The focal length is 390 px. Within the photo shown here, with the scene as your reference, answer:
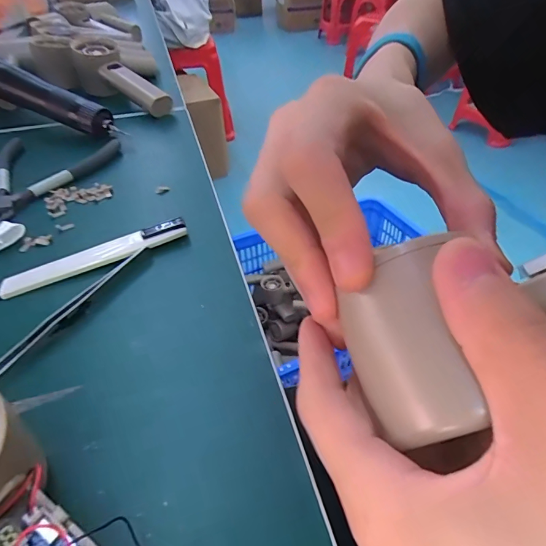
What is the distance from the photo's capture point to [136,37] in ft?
2.135

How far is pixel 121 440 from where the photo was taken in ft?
0.625

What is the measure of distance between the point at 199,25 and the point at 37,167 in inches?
58.93

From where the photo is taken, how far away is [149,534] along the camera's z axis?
0.159 m

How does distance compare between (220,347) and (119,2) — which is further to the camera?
(119,2)

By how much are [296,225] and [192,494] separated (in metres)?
0.127

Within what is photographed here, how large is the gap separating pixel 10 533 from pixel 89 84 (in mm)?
513

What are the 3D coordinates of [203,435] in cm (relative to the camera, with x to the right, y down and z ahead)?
(-3.5, 8.2, 19.8)

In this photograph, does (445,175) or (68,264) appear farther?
(68,264)

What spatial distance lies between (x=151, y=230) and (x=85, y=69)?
323 millimetres

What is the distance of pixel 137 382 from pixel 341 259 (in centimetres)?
14.9

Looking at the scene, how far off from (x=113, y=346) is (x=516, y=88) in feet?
1.051

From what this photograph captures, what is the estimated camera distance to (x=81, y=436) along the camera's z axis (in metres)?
0.189

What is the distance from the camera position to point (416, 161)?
0.162m

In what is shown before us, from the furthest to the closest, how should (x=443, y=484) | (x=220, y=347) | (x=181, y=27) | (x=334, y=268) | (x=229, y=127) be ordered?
(x=229, y=127) → (x=181, y=27) → (x=220, y=347) → (x=334, y=268) → (x=443, y=484)

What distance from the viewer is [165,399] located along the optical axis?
0.689 ft

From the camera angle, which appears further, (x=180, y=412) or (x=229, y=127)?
(x=229, y=127)

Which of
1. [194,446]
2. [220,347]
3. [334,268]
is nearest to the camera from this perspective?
[334,268]

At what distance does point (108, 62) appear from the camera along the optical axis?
1.589 feet

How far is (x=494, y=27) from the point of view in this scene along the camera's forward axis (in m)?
0.275

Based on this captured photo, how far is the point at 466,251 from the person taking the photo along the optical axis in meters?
0.111

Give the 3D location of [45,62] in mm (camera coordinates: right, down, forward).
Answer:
(-316, -292, 547)

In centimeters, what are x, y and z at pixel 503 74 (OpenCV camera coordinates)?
(16.3, -14.0, 27.9)
